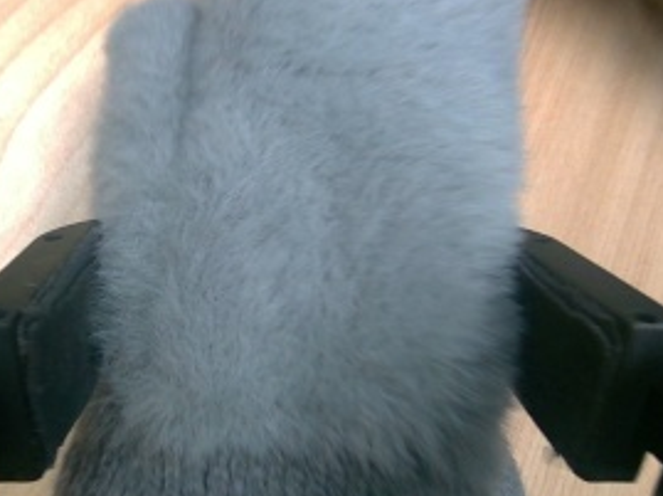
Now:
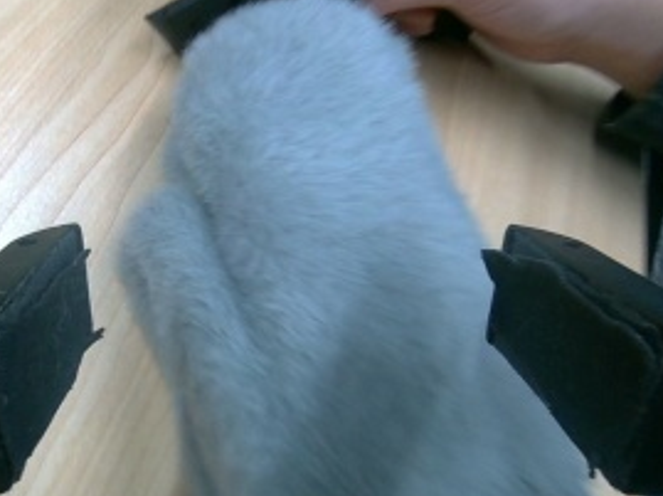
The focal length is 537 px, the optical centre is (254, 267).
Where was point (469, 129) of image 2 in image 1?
[551, 28]
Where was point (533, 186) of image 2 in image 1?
[616, 103]
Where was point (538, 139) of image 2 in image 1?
[632, 50]
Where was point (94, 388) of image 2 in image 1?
hidden
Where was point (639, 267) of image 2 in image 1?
out of view
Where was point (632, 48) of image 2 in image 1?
out of view
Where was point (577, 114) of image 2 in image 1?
out of view
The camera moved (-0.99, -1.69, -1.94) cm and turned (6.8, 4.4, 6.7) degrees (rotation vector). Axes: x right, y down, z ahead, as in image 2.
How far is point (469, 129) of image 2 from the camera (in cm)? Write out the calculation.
Match in image 1: (551, 28)
Lens distortion: small
Without the rotation = (551, 28) rotated by (-6.8, -4.4, -6.7) degrees = (464, 80)
Parallax in y = 80 - 129 = -49 px
Pixels from centre = 80 - 267 = -187 px
Depth = (focal length * move down - pixels from centre * move ahead) / parallax = (537 * (-1.69) - (-187) * (-1.94)) / (-49) = (-907.53 - 362.78) / (-49) = -1270.31 / (-49) = 25.9 cm
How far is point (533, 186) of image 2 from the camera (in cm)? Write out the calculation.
Match in image 1: (616, 103)
Lens distortion: small
Without the rotation = (616, 103) rotated by (-6.8, -4.4, -6.7) degrees = (533, 141)
Parallax in y = 141 - 186 = -45 px
Pixels from centre = 141 - 267 = -126 px
Depth = (focal length * move down - pixels from centre * move ahead) / parallax = (537 * (-1.69) - (-126) * (-1.94)) / (-45) = (-907.53 - 244.44) / (-45) = -1151.97 / (-45) = 25.6 cm
